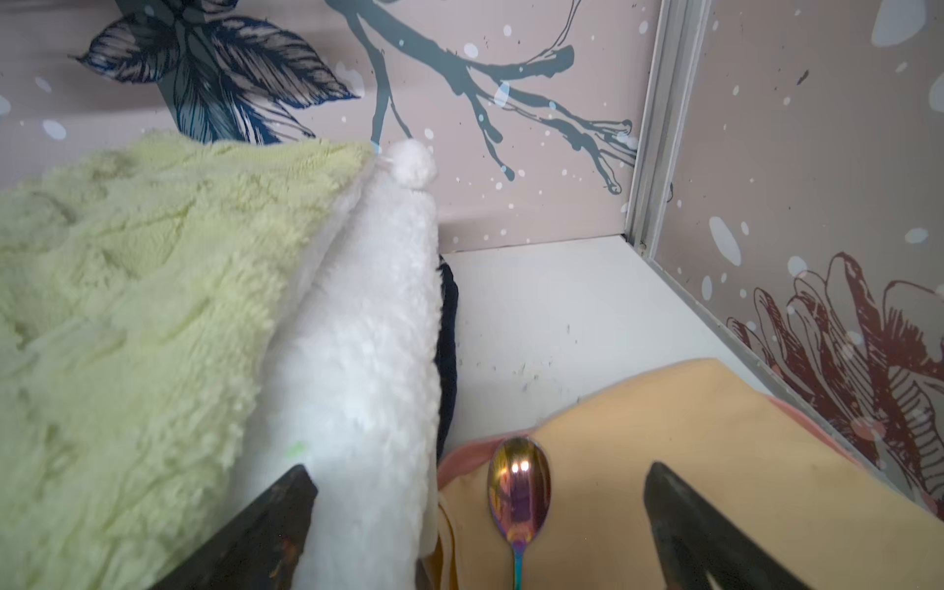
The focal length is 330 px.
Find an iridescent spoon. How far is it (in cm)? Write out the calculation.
Pixel: (518, 485)
Edge pixels: (490, 512), (547, 512)
Apparent span = 547 - 490 = 57 px
Physical span ≈ 3.4 cm
Depth = focal length * physical span / apparent span = 330 * 3.4 / 57 = 19.7 cm
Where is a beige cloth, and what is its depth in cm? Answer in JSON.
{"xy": [689, 434], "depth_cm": 22.8}
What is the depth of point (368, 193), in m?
0.268
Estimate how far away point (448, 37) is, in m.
0.431
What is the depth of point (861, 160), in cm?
24.8
